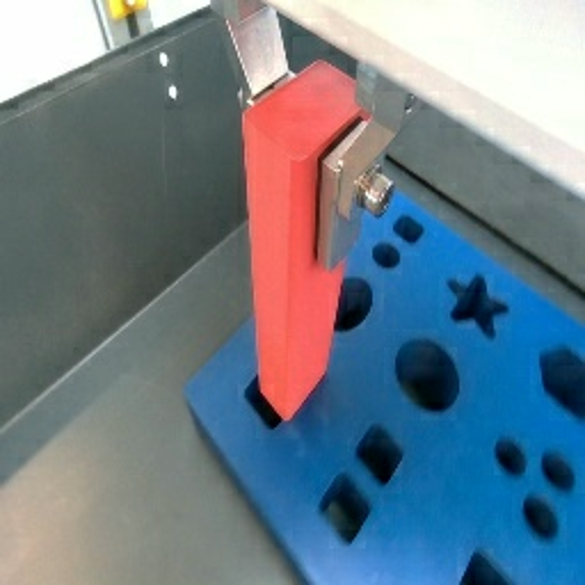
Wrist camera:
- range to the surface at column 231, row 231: 37.2 centimeters
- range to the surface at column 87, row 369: 29.6 centimeters
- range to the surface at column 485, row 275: 27.9 centimeters
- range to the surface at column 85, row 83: 24.6 centimeters
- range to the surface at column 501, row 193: 36.4 centimeters
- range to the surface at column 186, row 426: 27.4 centimeters
